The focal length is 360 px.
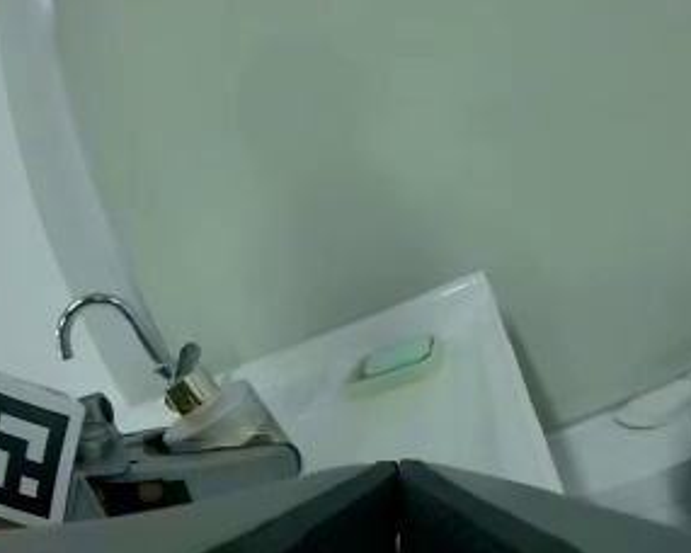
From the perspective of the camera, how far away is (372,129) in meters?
0.609

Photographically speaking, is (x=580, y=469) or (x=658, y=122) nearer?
(x=658, y=122)

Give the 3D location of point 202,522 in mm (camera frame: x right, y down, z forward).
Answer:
(-31, 51, 68)

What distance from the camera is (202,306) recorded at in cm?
81.2

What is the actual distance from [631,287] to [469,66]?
0.479 m

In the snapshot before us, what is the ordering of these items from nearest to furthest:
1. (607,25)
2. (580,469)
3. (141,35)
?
(607,25), (580,469), (141,35)

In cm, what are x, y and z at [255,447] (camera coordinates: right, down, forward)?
(-5.8, 10.6, 21.7)

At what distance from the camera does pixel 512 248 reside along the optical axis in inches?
22.95

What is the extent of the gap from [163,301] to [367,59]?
2.262ft

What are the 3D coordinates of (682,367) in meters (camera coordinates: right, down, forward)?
(0.650, 0.180, 0.525)

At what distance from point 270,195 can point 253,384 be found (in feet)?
1.144

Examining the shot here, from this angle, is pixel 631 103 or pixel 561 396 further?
pixel 561 396

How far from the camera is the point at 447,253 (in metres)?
0.620

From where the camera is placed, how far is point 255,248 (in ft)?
2.407

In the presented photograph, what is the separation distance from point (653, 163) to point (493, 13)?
37.3 cm

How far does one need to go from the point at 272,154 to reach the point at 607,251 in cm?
63.1

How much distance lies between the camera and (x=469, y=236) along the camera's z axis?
1.976ft

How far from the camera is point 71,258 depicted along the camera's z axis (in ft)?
2.500

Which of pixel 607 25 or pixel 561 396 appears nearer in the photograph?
pixel 607 25

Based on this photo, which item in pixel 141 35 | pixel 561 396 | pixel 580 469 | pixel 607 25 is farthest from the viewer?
pixel 141 35

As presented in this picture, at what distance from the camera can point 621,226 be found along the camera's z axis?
0.516 metres

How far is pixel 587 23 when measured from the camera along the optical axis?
1.494 feet

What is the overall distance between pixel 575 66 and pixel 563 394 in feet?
1.965
